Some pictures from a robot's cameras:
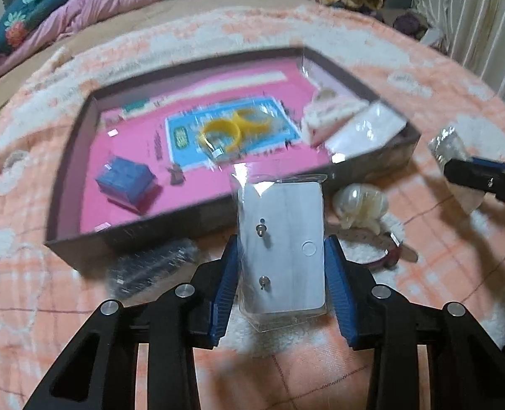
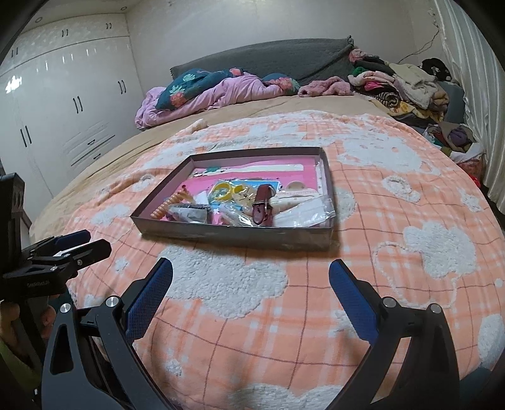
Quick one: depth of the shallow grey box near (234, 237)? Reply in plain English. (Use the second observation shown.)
It's about 0.232 metres away.
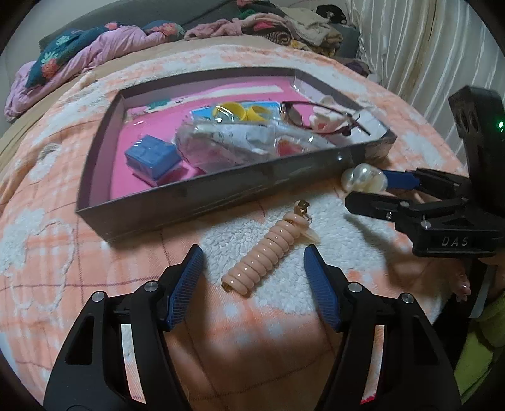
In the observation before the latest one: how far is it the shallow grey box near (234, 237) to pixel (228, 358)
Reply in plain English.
~0.140 metres
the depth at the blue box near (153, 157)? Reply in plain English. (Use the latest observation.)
0.129 metres from the camera.
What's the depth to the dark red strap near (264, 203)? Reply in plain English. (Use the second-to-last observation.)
I'd say 0.229 metres.
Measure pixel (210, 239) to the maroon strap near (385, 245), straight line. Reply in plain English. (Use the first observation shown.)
Around 0.126 metres, point to point.
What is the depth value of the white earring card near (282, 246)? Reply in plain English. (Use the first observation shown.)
It's 0.113 metres away.
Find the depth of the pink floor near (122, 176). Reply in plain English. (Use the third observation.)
Approximately 0.146 metres.
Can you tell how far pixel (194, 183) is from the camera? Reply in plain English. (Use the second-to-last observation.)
Its depth is about 0.396 metres.
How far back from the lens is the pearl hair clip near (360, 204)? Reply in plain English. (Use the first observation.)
0.157 metres or so.
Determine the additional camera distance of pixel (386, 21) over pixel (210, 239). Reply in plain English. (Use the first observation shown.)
Approximately 0.912 metres.
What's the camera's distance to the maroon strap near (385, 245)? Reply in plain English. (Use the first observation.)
Somewhere near 0.168 metres.
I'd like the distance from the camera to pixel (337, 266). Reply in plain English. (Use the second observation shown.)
Somewhere near 0.101 metres.
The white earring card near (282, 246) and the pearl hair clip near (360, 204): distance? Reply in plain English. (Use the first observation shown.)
~0.074 metres
